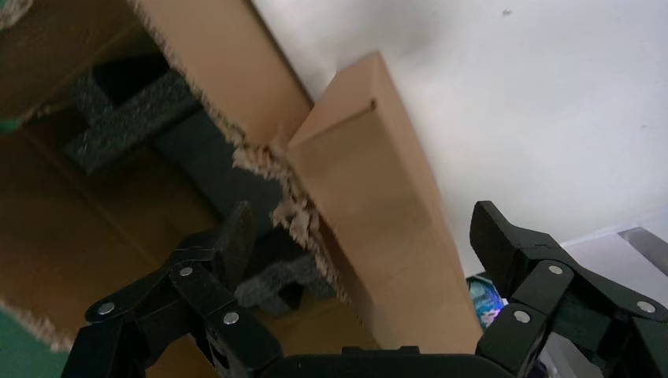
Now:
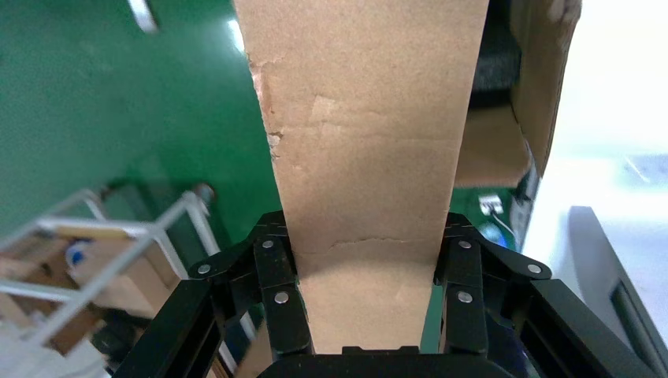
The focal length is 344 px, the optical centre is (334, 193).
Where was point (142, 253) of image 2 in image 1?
out of view
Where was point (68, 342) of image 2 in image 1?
out of view
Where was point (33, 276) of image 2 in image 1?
out of view
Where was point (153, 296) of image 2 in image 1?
out of view
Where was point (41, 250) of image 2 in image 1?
out of view
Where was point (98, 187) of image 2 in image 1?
out of view
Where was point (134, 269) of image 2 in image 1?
out of view
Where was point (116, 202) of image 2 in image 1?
out of view
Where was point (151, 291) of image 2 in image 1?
out of view
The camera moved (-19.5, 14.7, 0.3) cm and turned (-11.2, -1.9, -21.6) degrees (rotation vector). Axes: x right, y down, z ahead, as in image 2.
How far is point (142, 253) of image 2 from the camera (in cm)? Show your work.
Match in image 1: out of view, so can't triangulate
Depth: about 118.5 cm
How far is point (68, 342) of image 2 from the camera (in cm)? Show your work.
Match in image 1: out of view, so can't triangulate
Depth: about 134.9 cm
